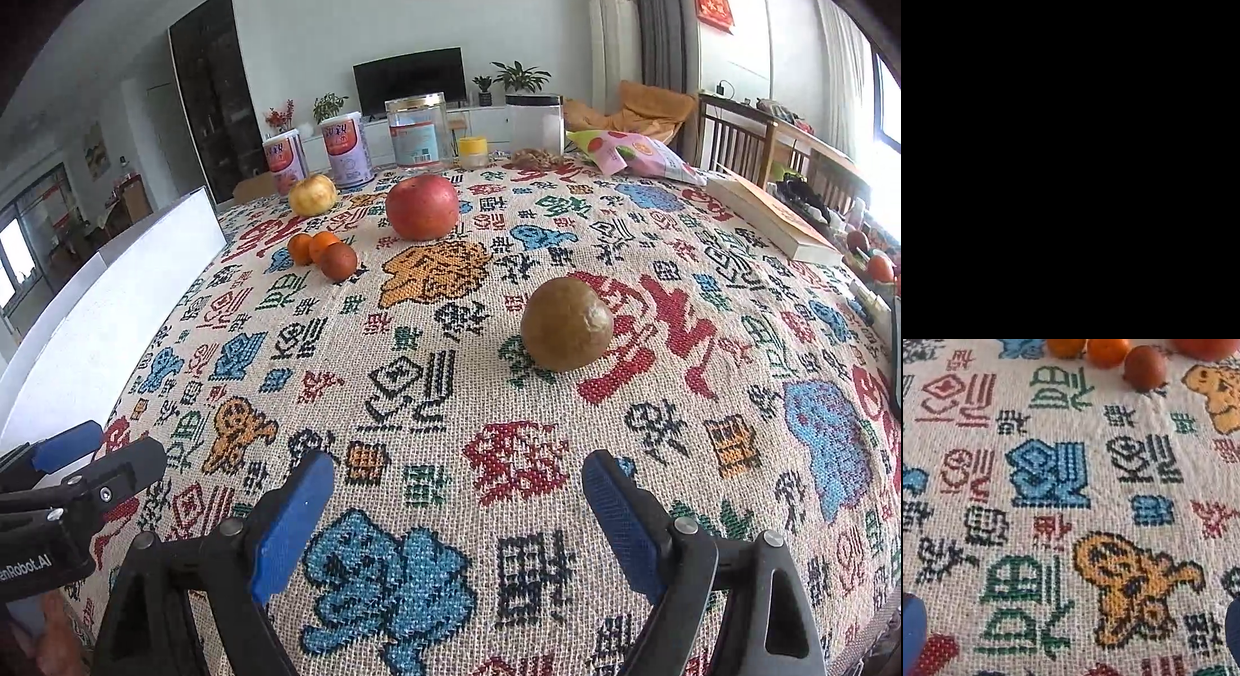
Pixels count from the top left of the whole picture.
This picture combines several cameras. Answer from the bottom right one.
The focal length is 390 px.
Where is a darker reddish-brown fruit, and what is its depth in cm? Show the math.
Location: (1144, 367)
Edges: (1123, 369), (1166, 369)
Span in the image = 1166 - 1123 = 43 px
Real span ≈ 3.0 cm
Distance from the camera = focal length × real span / span in the image = 390 × 3.0 / 43 = 27.2 cm
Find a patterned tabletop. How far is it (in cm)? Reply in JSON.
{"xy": [1014, 464], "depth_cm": 21.0}
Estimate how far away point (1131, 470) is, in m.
0.21
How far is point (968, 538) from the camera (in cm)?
17.6
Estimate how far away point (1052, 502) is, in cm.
19.4
